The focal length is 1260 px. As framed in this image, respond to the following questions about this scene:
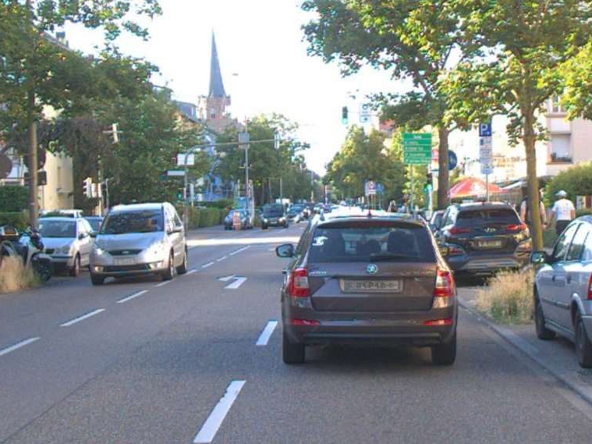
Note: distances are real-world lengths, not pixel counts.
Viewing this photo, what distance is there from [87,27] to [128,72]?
1.37m

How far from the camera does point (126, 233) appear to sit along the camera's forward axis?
29111 mm

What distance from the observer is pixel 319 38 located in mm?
35966

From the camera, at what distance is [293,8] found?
36737 mm

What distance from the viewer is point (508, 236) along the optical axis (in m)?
24.1

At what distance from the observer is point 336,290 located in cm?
1142

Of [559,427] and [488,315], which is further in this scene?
[488,315]

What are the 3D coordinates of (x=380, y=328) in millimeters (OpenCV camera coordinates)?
(760, 907, 11325)

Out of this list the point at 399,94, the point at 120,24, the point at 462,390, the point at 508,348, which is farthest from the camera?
the point at 399,94

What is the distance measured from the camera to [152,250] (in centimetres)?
2850

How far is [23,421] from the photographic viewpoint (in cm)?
920

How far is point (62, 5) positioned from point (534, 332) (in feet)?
57.4

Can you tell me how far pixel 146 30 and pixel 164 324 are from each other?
45.3ft

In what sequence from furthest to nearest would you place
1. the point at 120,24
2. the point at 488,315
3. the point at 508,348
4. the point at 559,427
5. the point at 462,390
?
the point at 120,24 → the point at 488,315 → the point at 508,348 → the point at 462,390 → the point at 559,427

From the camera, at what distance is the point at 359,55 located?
35686 millimetres

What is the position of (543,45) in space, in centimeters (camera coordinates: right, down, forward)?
(349, -238, 1761)

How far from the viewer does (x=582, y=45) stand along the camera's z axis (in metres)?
17.6

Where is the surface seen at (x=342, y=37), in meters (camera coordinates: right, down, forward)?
(1.32, -4.94, 35.40)

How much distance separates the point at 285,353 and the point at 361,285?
2.08 meters

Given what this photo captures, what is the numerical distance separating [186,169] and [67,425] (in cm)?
6987

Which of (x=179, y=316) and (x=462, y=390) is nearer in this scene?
(x=462, y=390)

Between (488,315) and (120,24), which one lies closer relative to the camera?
(488,315)

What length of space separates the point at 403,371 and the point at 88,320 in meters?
7.40
